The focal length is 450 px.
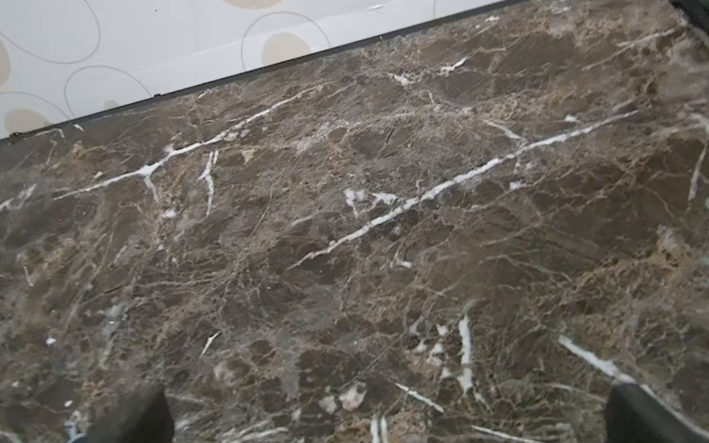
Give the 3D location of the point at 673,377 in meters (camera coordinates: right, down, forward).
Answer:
(0.166, 0.074, 0.233)

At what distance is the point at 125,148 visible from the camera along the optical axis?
0.47 meters

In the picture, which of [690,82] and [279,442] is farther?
[690,82]

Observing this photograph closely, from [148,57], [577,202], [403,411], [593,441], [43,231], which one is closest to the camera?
[593,441]

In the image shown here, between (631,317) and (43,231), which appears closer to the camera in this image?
(631,317)

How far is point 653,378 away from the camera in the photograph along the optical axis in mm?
236

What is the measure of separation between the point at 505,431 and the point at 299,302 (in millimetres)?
148

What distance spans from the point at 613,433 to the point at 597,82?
0.31m

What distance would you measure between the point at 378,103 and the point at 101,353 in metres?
0.28

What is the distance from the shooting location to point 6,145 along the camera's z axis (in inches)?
21.25

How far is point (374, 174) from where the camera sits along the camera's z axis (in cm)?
36.0

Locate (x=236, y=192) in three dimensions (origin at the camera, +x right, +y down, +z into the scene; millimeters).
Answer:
(-98, -25, 393)

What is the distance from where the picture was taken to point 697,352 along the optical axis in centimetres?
23.5

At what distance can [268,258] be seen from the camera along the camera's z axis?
0.35 meters

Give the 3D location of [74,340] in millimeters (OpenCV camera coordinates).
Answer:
(-205, 79, 366)

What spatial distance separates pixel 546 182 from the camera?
1.012 ft

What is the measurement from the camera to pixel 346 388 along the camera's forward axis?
0.28 m

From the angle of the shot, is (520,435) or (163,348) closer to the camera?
(520,435)

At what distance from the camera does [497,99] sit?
35.8 cm

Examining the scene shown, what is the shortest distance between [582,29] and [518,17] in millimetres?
60

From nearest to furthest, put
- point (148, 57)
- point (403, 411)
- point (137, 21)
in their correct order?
point (403, 411) < point (137, 21) < point (148, 57)

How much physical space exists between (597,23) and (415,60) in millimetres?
165

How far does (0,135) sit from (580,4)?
69.1 cm
